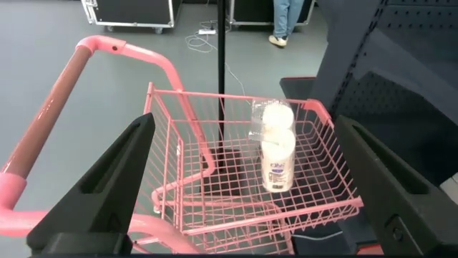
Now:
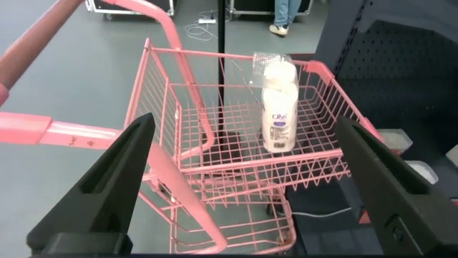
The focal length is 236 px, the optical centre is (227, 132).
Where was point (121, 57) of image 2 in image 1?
[122, 71]
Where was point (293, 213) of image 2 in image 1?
[292, 236]
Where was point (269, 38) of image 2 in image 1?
[268, 49]
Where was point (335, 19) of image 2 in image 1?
[331, 61]
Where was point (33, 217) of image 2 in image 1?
hidden
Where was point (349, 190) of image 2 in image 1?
[345, 226]
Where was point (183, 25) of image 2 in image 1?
[183, 36]
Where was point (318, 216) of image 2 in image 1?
[315, 239]
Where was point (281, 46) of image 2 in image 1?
[281, 59]
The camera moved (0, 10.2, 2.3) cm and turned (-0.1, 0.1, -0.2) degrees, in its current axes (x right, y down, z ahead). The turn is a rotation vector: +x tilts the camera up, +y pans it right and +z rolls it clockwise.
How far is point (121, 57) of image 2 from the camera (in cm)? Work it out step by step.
Match in image 1: (122, 71)
Lens distortion: small
Without the rotation = (122, 71) rotated by (0.1, -0.1, 0.2) degrees = (122, 70)
Parallax in y = 70 - 57 = 13 px
Pixels from centre = 70 - 132 = -62 px
Depth = (focal length × move down - pixels from centre × move ahead) / parallax = (236 × 10.2 - (-62) × 2.3) / 13 = (2407.2 - (-142.6)) / 13 = 2549.8 / 13 = 196.1 cm
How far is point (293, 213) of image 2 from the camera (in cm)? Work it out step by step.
Match in image 1: (292, 236)
Lens distortion: small
Without the rotation = (292, 236) rotated by (0.1, -0.1, 0.2) degrees = (291, 236)
Parallax in y = 236 - 213 = 23 px
Pixels from centre = 236 - 132 = 104 px
Depth = (focal length × move down - pixels from centre × move ahead) / parallax = (236 × 10.2 - 104 × 2.3) / 23 = (2407.2 - 239.2) / 23 = 2168 / 23 = 94.3 cm
